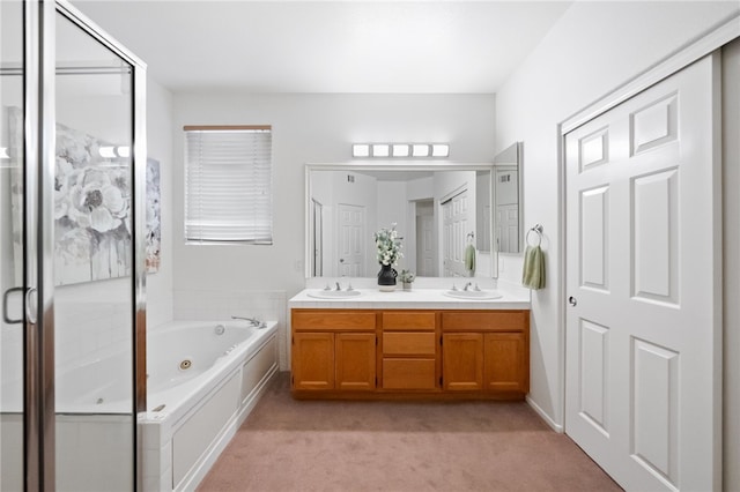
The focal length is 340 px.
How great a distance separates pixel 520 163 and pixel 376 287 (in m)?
1.61

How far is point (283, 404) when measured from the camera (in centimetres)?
259

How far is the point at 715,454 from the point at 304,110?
11.0ft

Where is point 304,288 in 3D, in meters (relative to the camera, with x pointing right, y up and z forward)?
(-0.61, -0.39, 3.21)

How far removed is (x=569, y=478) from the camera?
178 cm

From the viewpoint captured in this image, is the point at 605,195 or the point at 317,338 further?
the point at 317,338

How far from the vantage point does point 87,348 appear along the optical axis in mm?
1352

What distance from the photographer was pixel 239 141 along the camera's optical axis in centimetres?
322

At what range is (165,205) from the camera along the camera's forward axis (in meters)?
3.10

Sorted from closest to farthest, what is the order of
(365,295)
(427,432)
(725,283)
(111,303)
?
(725,283) → (111,303) → (427,432) → (365,295)

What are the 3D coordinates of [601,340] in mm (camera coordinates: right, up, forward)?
(1242, -505, 1844)

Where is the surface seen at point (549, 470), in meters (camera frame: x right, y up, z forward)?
(0.97, -1.21, 1.85)

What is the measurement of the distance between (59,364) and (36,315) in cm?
24

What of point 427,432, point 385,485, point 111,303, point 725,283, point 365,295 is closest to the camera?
point 725,283

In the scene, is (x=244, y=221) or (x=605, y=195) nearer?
(x=605, y=195)

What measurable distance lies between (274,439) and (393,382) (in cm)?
92

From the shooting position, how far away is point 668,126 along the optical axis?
4.69 ft

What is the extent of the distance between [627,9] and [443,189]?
177 centimetres

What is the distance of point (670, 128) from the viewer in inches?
56.1

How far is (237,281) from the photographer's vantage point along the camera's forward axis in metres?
3.20

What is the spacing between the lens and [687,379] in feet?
4.43

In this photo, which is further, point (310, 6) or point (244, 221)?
point (244, 221)

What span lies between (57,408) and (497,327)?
98.2 inches
